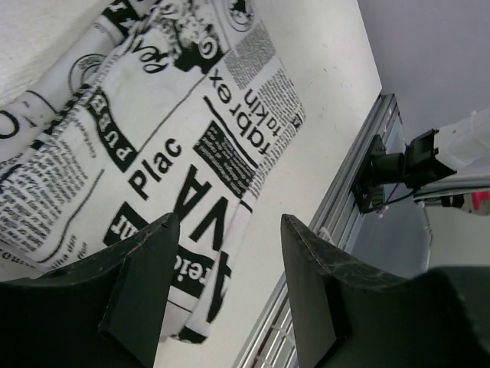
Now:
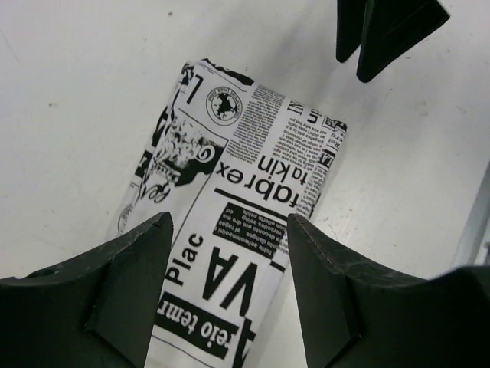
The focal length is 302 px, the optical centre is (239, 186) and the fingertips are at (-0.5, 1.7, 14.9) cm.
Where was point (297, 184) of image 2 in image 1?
[270, 134]
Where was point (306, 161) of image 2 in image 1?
[282, 116]
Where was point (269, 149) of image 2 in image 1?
[257, 86]
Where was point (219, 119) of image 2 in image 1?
[231, 17]
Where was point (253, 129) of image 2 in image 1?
[251, 55]
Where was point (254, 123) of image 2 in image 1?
[255, 49]
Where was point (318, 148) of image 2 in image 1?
[292, 109]
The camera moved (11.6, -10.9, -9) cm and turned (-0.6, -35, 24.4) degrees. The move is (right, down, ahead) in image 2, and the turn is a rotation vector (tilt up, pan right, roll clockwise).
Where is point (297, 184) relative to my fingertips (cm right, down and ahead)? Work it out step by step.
In image 1: (270, 134)
Lens distortion: small
With the camera's turn undone = (270, 134) rotated by (0.6, 35, -24.4) degrees = (455, 59)
Disparity in x = 455 - 297 = 158 px
Pixels from centre = 455 - 239 = 216 px
Depth = (focal length × move right - pixels from centre × move ahead) / disparity = (302 × 11.6 - 216 × (-9)) / 158 = (3503.2 - (-1944)) / 158 = 5447.2 / 158 = 34.5 cm
Right of the camera = (x - centre x) × depth / focal length = (297 - 239) × 34.5 / 302 = 6.6 cm
Down from the camera = (y - centre y) × depth / focal length = (184 - 186) × 34.5 / 302 = -0.2 cm
Offset = (right, down, depth) - fingertips = (6.6, -0.2, 34.5) - (-0.5, 1.7, 14.9) = (7.1, -1.9, 19.6) cm
Between the fingers? no
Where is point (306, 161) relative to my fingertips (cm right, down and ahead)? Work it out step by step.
In image 1: (282, 116)
Lens distortion: small
With the camera's turn undone = (282, 116) rotated by (0.6, 35, -24.4) degrees = (462, 29)
Disparity in x = 462 - 306 = 156 px
Pixels from centre = 462 - 239 = 223 px
Depth = (focal length × move right - pixels from centre × move ahead) / disparity = (302 × 11.6 - 223 × (-9)) / 156 = (3503.2 - (-2007)) / 156 = 5510.2 / 156 = 35.3 cm
Right of the camera = (x - centre x) × depth / focal length = (306 - 239) × 35.3 / 302 = 7.8 cm
Down from the camera = (y - centre y) × depth / focal length = (161 - 186) × 35.3 / 302 = -2.9 cm
Offset = (right, down, depth) - fingertips = (7.8, -2.9, 35.3) - (-0.5, 1.7, 14.9) = (8.3, -4.6, 20.4) cm
Between the fingers? no
